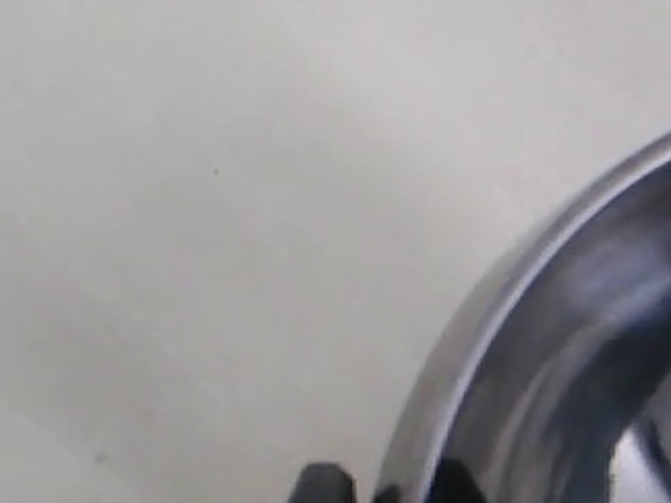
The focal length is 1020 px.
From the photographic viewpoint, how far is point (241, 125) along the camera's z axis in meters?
0.352

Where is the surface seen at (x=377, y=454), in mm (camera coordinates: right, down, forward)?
(14, 68, 340)

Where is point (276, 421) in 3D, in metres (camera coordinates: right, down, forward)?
(-0.019, 0.056, 0.336)

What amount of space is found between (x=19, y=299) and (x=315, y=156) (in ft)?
0.353

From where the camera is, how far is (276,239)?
0.347 metres

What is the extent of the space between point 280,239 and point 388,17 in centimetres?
9.1

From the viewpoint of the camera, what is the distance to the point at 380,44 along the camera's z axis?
14.45 inches

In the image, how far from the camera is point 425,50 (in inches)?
14.57

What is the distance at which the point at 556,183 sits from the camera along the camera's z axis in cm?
37.1

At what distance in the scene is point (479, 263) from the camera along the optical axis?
0.359 m

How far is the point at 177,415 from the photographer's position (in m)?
0.331

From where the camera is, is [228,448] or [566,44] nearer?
[228,448]

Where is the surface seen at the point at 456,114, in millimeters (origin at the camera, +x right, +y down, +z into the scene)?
(44, -49, 368)

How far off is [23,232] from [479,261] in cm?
15.3

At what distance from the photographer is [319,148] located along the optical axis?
356 mm

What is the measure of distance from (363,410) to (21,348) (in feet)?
0.364

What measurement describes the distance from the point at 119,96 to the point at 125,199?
3.5cm

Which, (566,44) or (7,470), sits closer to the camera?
(7,470)

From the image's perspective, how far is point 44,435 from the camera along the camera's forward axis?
1.058ft

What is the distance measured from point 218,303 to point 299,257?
0.103ft
